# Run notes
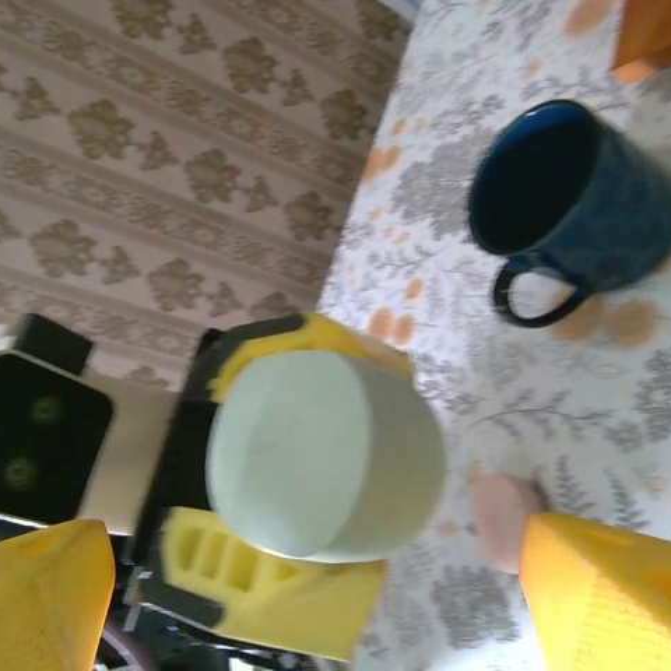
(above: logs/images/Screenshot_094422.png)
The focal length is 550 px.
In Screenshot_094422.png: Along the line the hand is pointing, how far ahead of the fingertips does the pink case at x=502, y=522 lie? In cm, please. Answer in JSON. {"estimate_cm": 17.7}
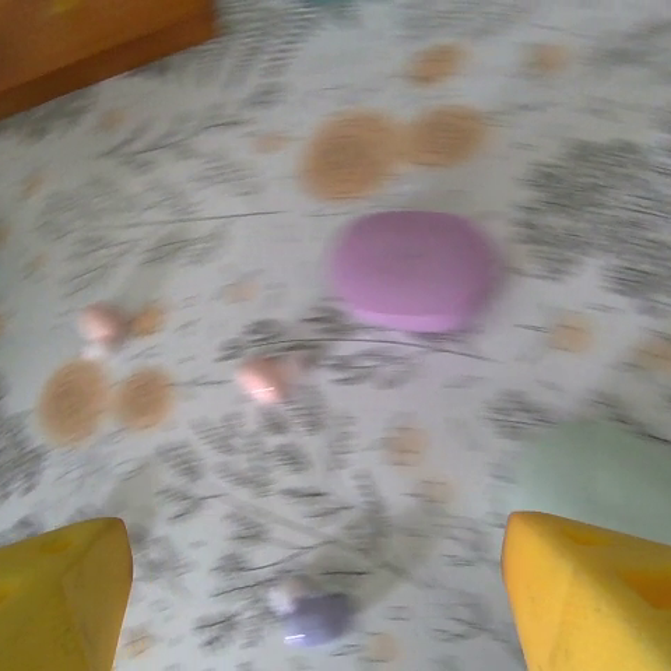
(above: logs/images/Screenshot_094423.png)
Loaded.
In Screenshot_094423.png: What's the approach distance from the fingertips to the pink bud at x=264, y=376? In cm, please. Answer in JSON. {"estimate_cm": 11.9}
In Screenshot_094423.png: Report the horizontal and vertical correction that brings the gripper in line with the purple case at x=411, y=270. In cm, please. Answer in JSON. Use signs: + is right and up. {"right_cm": 3.5, "up_cm": 1.2}
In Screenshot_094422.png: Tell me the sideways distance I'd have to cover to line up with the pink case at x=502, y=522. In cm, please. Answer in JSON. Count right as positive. {"right_cm": 11.6}
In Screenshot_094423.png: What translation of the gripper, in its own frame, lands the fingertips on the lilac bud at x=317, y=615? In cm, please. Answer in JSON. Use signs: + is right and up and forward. {"right_cm": 0.2, "up_cm": -8.7, "forward_cm": 5.3}
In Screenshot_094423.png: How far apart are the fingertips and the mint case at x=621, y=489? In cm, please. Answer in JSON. {"estimate_cm": 9.9}
